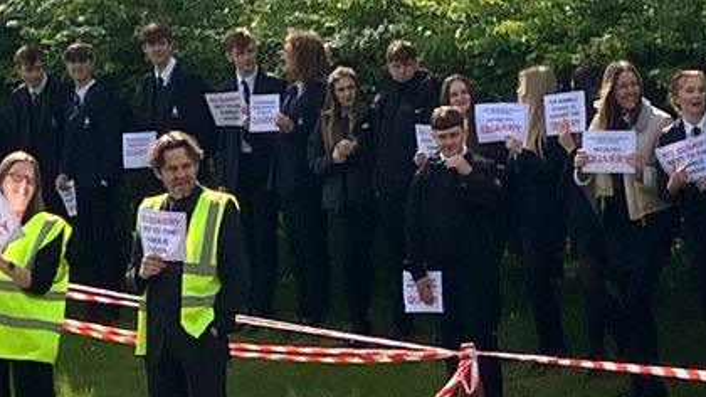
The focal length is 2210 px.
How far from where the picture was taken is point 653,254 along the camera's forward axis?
1383cm

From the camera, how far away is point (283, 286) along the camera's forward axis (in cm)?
1815

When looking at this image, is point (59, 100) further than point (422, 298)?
Yes

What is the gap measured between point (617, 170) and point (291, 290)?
4.99 metres

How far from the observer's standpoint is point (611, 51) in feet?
49.3

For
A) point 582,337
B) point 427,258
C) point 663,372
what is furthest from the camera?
point 582,337

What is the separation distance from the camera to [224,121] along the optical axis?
54.8 ft

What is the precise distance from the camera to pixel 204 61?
59.3 ft

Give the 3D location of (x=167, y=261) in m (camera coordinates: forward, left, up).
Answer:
(10.75, 0.90, -0.31)

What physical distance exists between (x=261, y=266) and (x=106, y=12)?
3143mm

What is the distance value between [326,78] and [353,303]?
1.66 meters

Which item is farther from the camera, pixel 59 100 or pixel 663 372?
pixel 59 100

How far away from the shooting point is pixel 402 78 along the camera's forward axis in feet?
50.1

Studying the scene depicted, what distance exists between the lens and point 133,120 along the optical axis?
57.4 feet

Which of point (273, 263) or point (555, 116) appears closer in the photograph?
point (555, 116)

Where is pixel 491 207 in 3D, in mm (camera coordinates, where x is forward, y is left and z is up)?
(13402, -840, -56)

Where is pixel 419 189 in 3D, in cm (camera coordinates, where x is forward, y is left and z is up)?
(1343, -40, 6)

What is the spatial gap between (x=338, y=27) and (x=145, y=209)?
6578 millimetres

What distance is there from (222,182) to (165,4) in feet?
8.11

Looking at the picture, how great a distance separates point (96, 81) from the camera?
17.4 metres

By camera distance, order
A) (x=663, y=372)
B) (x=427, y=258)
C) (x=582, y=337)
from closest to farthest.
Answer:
(x=663, y=372) < (x=427, y=258) < (x=582, y=337)

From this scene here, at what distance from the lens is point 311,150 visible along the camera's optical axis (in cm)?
1591

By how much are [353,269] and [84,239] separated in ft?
8.87
